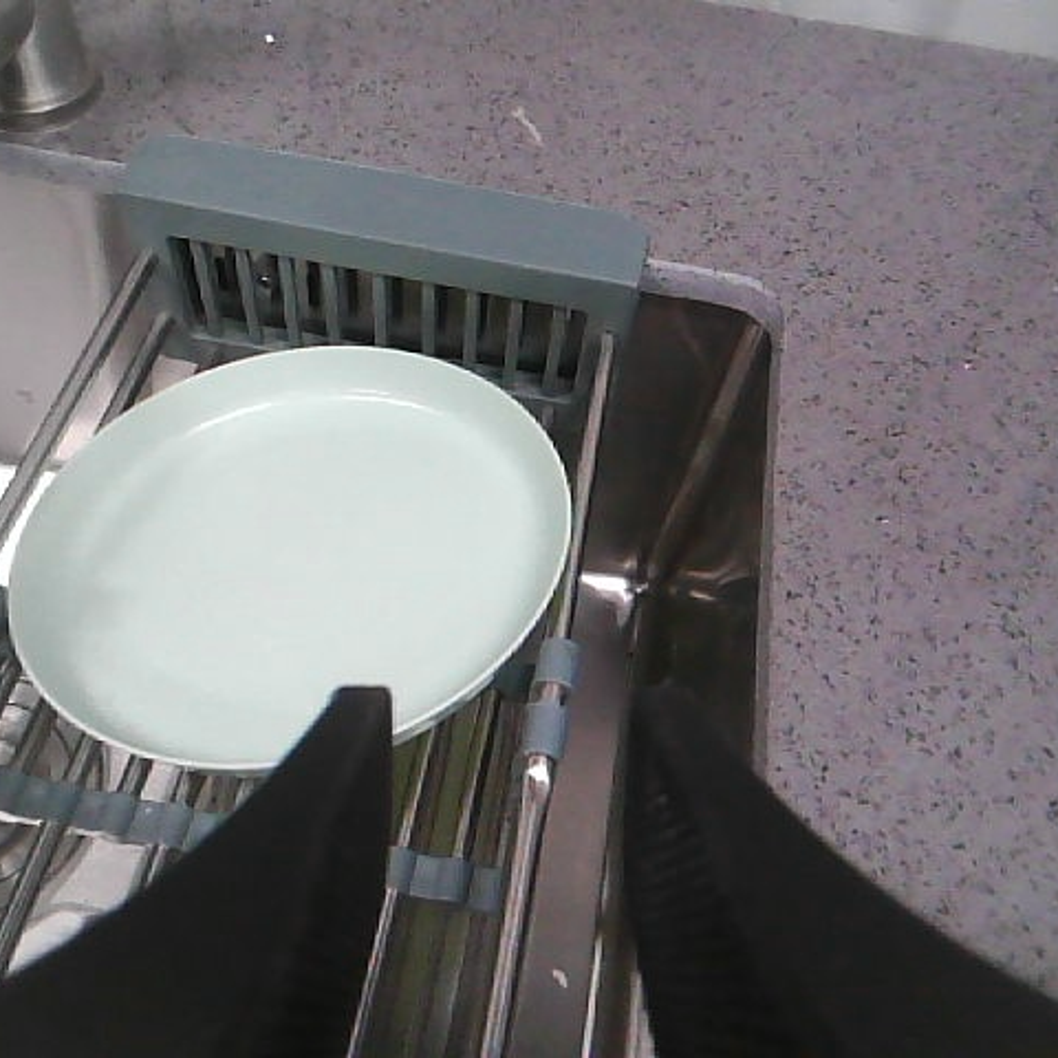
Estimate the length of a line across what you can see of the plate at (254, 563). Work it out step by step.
Physical size ≈ 18.0 cm
Edge pixels: (10, 618), (567, 494)
Apparent size = sqrt((567 - 10)^2 + (618 - 494)^2) = 571 px
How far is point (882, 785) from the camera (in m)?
0.286
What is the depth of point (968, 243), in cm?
41.8
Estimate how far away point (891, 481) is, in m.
0.347
